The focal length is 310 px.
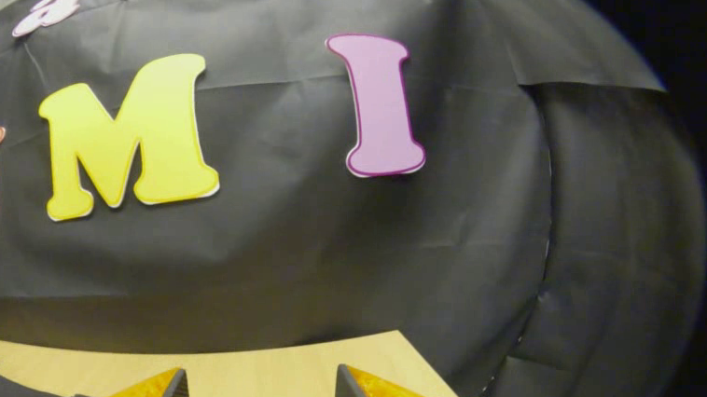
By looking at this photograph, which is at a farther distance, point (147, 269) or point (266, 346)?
point (266, 346)

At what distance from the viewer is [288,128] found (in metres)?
0.483

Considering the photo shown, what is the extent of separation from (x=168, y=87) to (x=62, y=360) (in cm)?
70.3

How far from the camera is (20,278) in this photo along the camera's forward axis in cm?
30.2

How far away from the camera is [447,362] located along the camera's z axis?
625mm

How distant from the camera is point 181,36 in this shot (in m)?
0.434

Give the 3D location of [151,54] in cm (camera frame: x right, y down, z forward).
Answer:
(-33.4, -33.5, 41.0)

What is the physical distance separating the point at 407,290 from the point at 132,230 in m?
0.559

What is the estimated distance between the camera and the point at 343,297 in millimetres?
562

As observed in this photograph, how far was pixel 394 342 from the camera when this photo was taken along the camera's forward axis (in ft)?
1.848

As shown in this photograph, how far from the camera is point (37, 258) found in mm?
325

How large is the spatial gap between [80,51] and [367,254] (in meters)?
0.766

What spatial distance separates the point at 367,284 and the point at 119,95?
24.63 inches

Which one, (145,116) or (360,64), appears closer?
(145,116)

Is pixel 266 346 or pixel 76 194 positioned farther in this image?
pixel 266 346

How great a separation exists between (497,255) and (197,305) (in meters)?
0.673

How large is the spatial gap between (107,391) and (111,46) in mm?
775

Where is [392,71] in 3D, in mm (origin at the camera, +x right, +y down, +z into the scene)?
(94, -283, 544)

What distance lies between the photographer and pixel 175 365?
41.3cm

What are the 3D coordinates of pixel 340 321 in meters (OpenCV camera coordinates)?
(-0.015, 0.284, 0.569)

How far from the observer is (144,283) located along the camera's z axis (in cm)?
40.7
